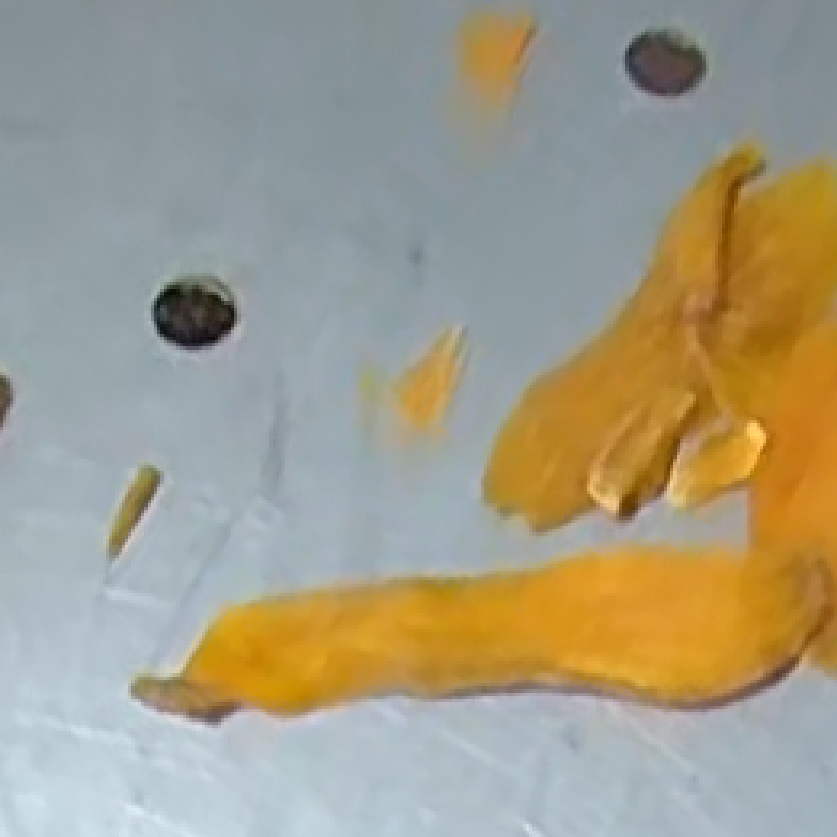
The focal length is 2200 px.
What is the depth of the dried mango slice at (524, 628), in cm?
37.6
